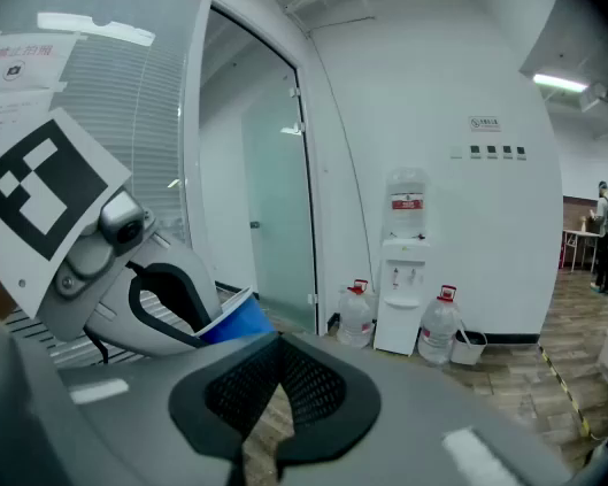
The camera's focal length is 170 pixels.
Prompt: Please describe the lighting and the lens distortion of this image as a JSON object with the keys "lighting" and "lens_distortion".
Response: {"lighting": "bright indoor lighting", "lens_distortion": "strong wide-angle curvature"}

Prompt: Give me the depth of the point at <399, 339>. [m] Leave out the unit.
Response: 1.14

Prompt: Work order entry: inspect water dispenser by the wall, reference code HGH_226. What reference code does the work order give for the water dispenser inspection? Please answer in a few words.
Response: The reference code is HGH_226.

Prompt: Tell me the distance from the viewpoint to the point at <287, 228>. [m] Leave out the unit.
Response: 1.54

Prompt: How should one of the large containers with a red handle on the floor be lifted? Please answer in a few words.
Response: Grip the red handle and keep it upright.

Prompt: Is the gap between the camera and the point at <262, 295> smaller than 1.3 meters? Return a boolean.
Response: false

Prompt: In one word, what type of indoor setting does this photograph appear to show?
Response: Office

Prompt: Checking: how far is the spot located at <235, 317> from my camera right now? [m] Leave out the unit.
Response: 0.12

